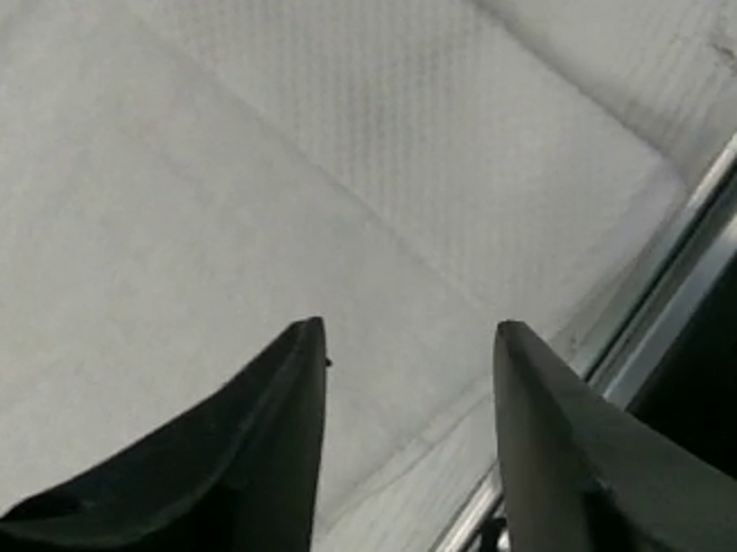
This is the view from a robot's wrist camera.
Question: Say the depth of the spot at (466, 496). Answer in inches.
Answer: 13.1in

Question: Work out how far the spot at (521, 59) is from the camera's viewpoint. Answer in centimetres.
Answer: 27.7cm

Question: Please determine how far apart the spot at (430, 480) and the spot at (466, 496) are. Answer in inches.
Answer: 0.6in

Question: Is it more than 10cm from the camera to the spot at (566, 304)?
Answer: yes

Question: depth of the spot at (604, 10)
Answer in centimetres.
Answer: 26.8cm

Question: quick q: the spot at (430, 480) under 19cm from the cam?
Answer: no

